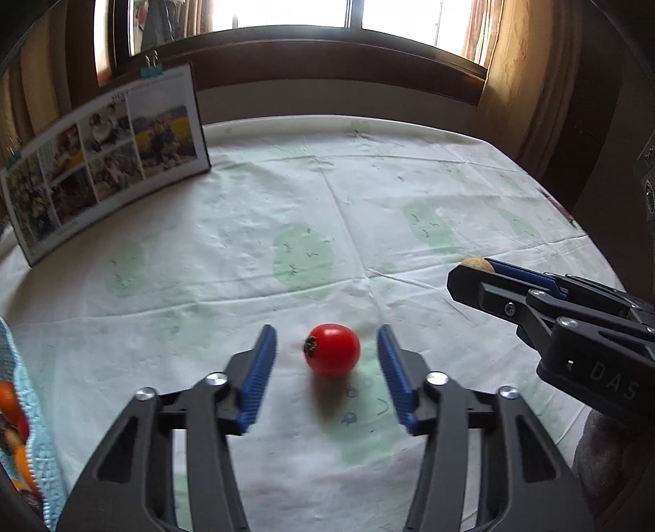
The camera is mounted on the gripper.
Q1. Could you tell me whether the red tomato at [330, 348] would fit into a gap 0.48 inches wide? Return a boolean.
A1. False

